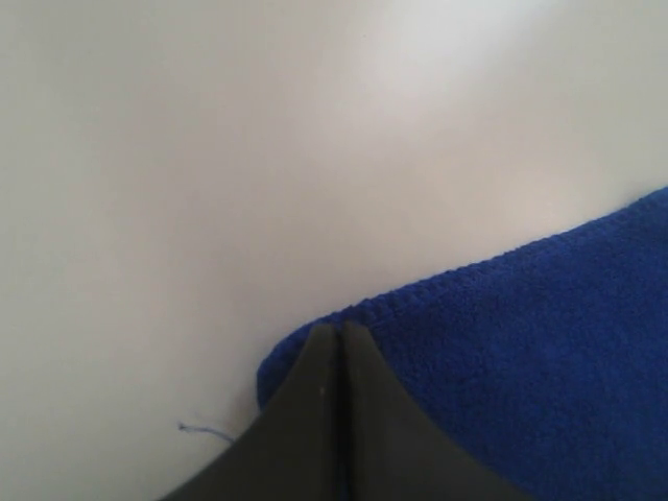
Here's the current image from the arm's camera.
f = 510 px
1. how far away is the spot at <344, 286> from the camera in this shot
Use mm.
approx. 148 millimetres
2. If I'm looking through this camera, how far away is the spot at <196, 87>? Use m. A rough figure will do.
approx. 0.16 metres
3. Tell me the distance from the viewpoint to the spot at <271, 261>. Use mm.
approx. 145 millimetres
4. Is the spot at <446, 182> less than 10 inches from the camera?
yes
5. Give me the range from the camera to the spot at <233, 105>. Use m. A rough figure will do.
approx. 0.16 metres
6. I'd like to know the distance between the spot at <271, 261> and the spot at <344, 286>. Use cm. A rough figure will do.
approx. 2 centimetres
